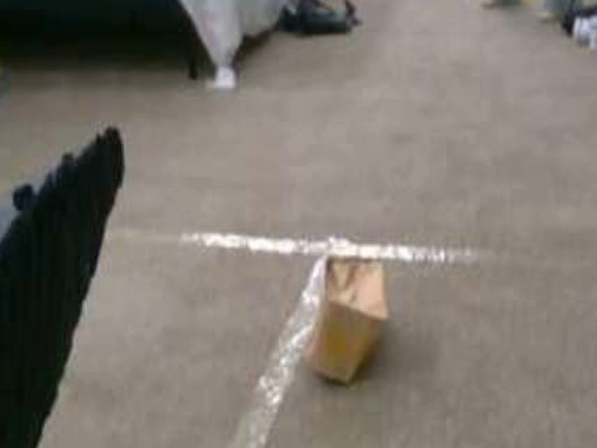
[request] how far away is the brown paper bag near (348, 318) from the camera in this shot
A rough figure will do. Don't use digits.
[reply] Ninety-one centimetres.
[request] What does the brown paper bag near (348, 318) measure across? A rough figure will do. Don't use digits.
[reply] Nine centimetres.
